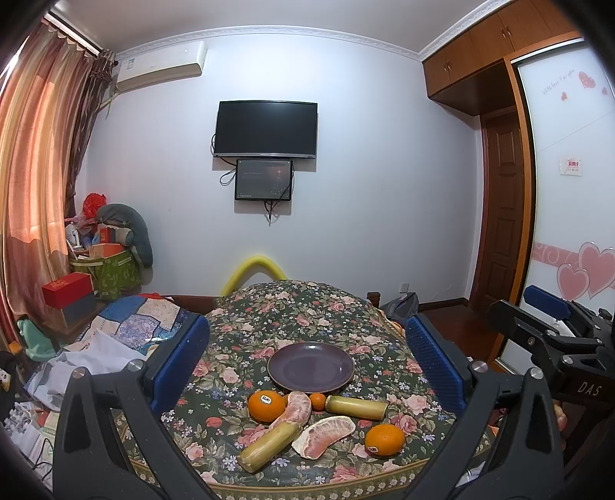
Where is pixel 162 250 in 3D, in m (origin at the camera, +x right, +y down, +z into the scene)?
(-1.124, 0.016, 1.588)

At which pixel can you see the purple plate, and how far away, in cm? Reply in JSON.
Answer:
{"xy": [310, 365], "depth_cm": 50.3}

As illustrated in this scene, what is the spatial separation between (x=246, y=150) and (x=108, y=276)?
1.291m

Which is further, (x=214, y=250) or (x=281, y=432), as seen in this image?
(x=214, y=250)

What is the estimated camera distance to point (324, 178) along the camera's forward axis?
5.520ft

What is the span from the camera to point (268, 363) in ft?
1.590

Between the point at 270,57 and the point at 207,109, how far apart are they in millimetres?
664

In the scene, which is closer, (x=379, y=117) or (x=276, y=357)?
(x=276, y=357)

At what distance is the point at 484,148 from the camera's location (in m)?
1.706

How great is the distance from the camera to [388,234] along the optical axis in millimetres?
1842

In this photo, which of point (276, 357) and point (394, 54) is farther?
point (394, 54)

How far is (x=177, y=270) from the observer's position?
1635 millimetres

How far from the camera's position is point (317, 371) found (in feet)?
1.581

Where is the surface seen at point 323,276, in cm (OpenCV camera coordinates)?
(11.7, 22.1, 182.2)

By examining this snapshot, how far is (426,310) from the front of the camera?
2050mm

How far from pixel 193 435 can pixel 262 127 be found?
1678mm

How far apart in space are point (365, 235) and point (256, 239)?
83.6 centimetres

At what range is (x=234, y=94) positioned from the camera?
4.793ft
